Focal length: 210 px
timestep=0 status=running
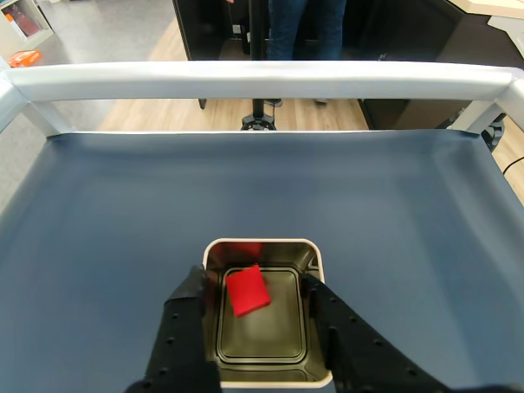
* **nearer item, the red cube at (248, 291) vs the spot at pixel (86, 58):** the red cube at (248, 291)
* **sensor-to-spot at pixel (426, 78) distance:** 25cm
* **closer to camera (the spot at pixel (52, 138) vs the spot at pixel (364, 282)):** the spot at pixel (364, 282)
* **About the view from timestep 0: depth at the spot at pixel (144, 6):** 221cm
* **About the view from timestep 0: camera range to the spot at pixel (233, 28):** 177cm
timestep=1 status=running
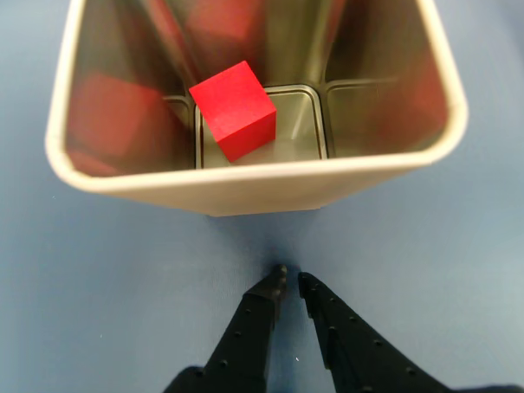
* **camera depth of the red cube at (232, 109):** 11cm
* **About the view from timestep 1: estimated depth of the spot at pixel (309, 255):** 14cm
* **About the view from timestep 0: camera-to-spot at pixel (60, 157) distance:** 29cm
